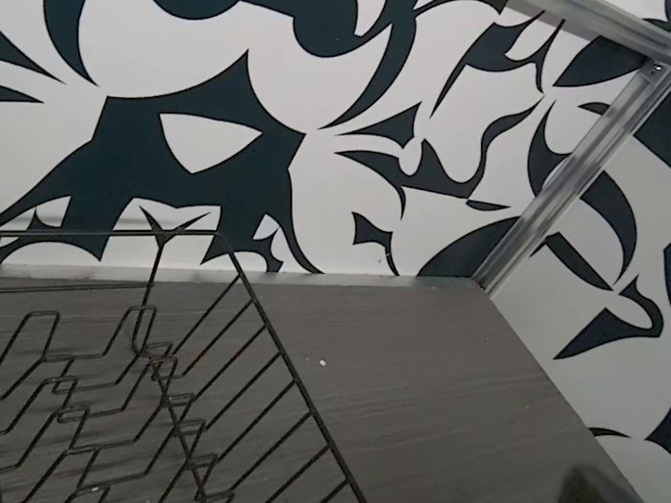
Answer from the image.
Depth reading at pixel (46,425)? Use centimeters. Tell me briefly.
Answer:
That's 47.3 cm.
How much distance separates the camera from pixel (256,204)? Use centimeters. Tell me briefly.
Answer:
Roughly 72.8 cm from the viewpoint.
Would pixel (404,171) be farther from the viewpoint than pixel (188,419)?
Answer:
yep
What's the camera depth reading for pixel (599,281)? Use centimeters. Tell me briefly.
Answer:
It's about 100.5 cm away.
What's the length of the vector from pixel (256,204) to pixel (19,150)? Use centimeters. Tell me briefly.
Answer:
It's about 28.5 cm.
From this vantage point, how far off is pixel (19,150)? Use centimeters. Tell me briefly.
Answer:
Its depth is about 51.6 cm.
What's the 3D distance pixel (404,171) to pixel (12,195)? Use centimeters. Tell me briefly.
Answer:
Around 48.5 cm.
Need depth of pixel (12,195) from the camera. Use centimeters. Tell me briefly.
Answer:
54.5 cm or so.
